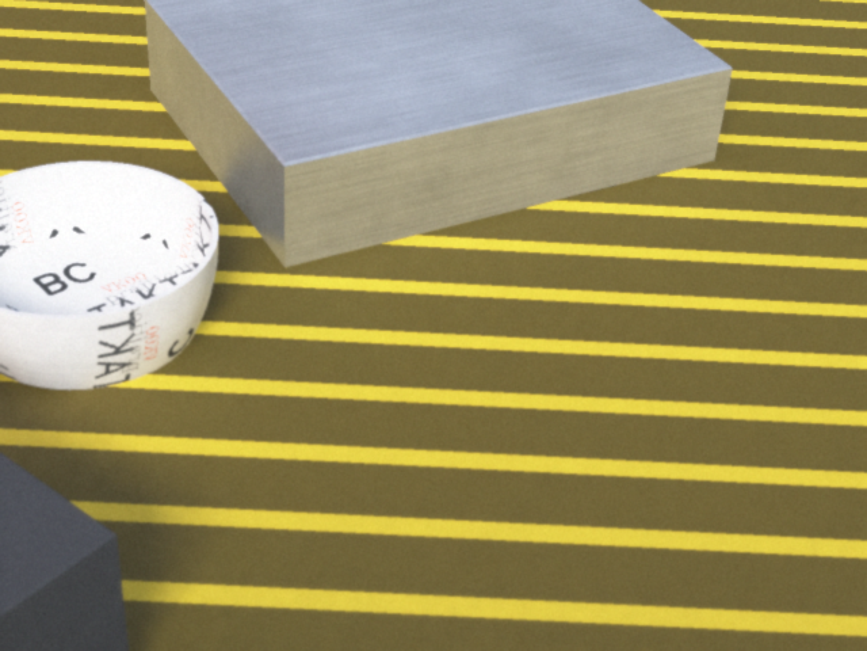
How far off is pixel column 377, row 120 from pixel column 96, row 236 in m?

Roughly 0.088m

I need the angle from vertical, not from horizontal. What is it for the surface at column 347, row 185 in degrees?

Roughly 0°

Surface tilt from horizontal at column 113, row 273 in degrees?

Roughly 0°

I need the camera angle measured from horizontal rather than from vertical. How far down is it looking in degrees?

Roughly 37°

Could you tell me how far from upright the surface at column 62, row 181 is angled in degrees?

Roughly 5°

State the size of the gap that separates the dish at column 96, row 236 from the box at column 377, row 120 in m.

Roughly 0.022m

